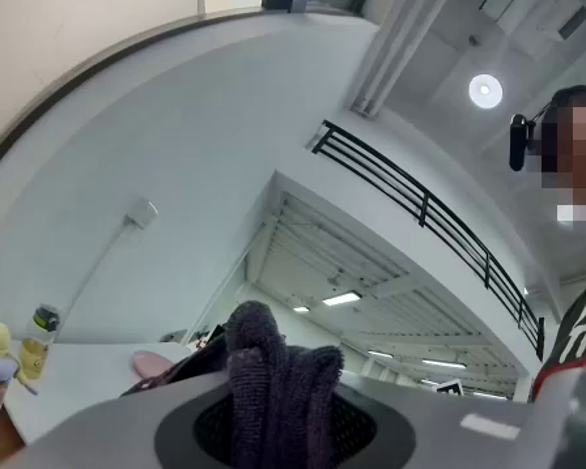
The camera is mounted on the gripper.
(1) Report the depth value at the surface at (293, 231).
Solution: 301.4 centimeters
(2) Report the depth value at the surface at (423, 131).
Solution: 296.9 centimeters
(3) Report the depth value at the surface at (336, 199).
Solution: 183.9 centimeters
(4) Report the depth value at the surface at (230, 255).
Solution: 206.4 centimeters
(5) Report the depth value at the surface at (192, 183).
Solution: 79.8 centimeters
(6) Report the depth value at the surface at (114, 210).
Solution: 46.0 centimeters
